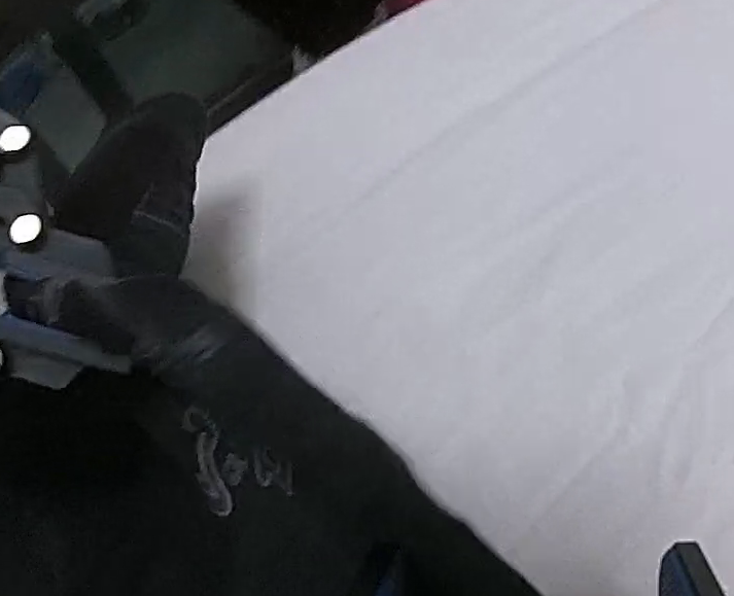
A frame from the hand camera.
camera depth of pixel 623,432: 0.194 meters
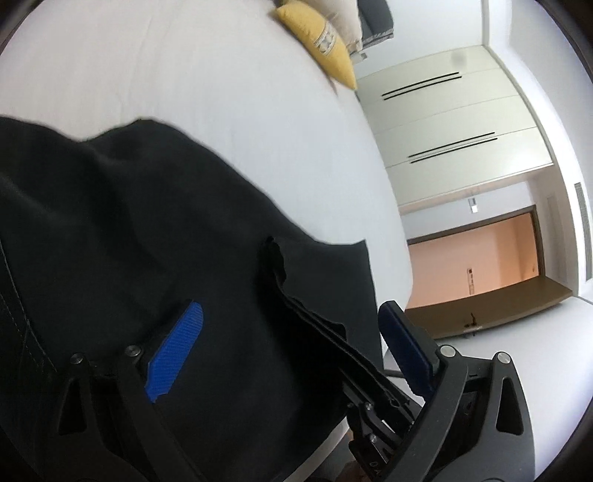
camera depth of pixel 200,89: 0.187 meters
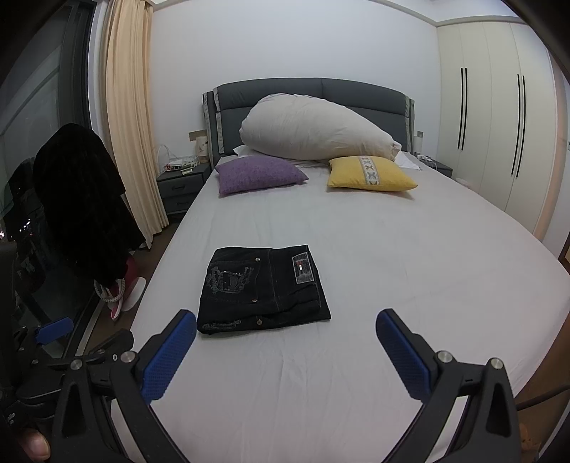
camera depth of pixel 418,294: 0.435 meters
